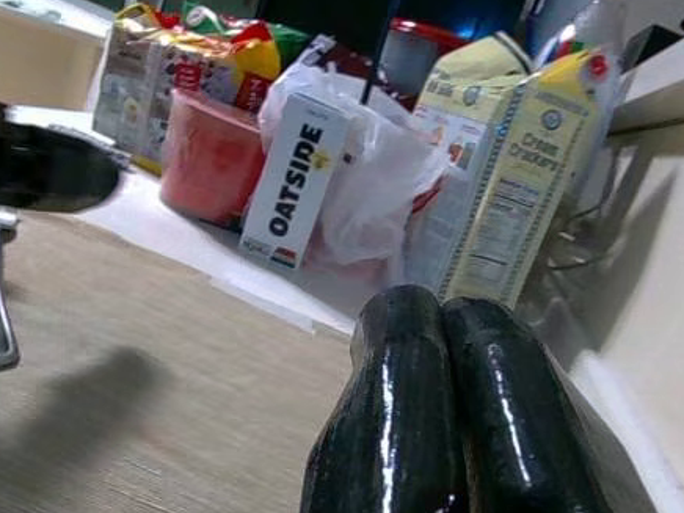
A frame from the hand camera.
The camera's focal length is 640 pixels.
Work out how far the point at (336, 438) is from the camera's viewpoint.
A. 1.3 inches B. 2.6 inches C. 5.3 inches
B. 2.6 inches
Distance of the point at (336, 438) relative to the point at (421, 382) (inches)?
0.4 inches
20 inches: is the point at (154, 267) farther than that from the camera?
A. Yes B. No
B. No
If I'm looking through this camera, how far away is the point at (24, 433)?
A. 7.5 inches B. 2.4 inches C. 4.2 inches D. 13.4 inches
A. 7.5 inches
